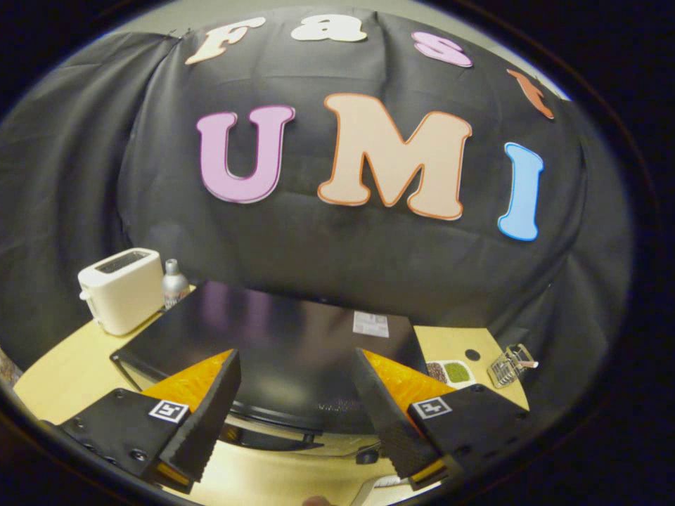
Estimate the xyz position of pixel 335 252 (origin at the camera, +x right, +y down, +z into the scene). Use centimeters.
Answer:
(-0.6, -0.1, 60.8)

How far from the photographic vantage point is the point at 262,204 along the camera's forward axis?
574 mm

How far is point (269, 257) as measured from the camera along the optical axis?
2.068 ft

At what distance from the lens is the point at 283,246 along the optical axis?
615 millimetres

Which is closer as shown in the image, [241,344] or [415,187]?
[241,344]

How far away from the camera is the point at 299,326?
0.895 ft

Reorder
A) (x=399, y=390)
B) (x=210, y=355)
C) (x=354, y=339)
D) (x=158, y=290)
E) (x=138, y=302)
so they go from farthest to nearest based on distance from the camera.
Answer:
1. (x=158, y=290)
2. (x=138, y=302)
3. (x=354, y=339)
4. (x=210, y=355)
5. (x=399, y=390)

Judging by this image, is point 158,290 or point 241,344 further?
point 158,290

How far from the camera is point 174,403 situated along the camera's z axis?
5.2 centimetres

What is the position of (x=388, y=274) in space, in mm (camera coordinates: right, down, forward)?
(140, 65, 616)

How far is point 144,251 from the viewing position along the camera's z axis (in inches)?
18.82

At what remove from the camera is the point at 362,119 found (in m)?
0.463

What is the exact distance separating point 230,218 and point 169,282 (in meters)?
0.287

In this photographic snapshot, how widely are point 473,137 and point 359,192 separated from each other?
1.223 ft

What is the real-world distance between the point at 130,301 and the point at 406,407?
571mm

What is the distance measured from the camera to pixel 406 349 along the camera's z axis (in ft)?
0.852

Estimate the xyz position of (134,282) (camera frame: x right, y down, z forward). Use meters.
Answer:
(-0.453, 0.074, 0.368)

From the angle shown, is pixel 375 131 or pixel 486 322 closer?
pixel 375 131

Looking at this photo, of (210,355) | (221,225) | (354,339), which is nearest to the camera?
(210,355)

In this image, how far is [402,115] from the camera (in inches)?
17.89

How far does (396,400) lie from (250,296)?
283mm

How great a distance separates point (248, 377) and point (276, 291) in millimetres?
500

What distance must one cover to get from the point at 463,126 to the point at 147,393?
723mm
